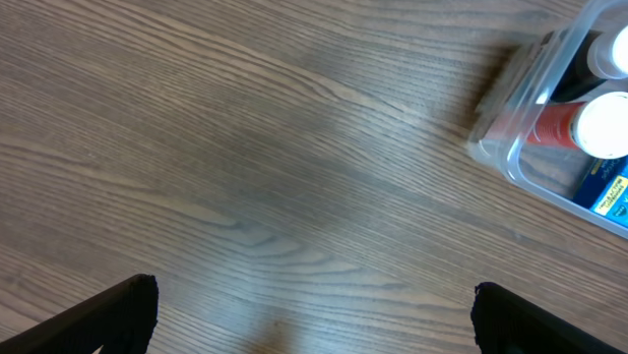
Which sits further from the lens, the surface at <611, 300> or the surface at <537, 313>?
The surface at <611, 300>
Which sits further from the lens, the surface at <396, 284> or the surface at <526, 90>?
The surface at <396, 284>
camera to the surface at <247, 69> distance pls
Roughly 0.308m
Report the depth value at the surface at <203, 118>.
Roughly 0.317m
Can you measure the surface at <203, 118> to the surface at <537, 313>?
Roughly 0.303m
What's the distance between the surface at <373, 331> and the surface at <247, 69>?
Roughly 0.294m
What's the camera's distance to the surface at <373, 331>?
Roughly 0.347m
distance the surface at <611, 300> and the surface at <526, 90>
Roughly 0.251m
